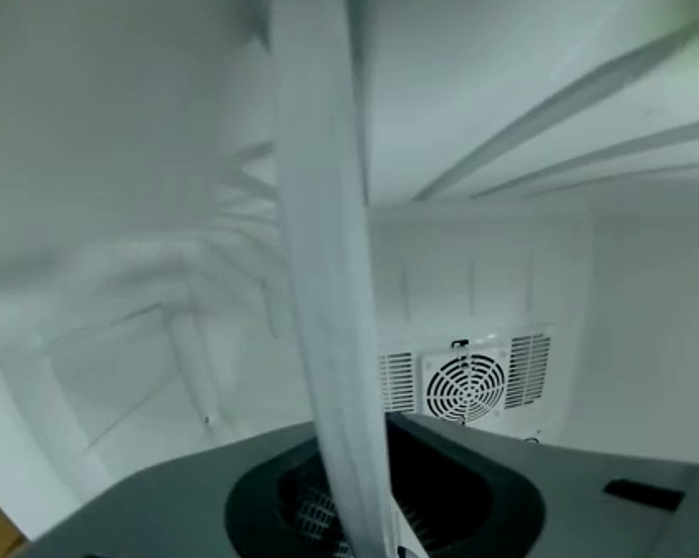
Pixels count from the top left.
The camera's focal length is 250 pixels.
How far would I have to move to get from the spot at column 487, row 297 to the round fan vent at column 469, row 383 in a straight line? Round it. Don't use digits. Nine centimetres.
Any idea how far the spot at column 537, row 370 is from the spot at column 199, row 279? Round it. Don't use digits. Thirty-four centimetres.
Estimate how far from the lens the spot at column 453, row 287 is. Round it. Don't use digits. Twenty centimetres.
